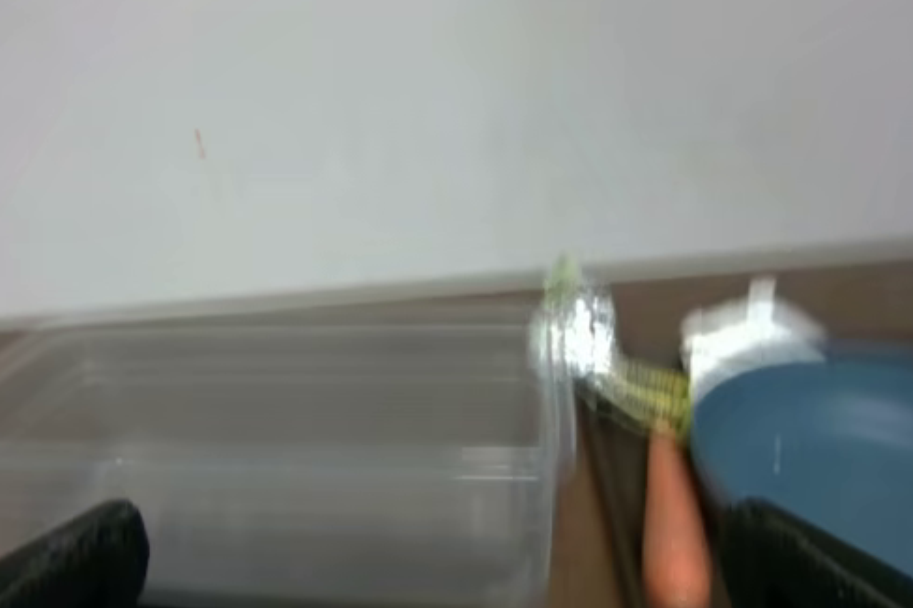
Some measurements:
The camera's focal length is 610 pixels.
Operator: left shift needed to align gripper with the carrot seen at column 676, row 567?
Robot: no
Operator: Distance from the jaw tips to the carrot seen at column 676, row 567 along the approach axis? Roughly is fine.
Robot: 12cm from the fingertips.
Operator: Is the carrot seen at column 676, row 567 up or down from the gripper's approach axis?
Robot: It's down in the gripper's frame.
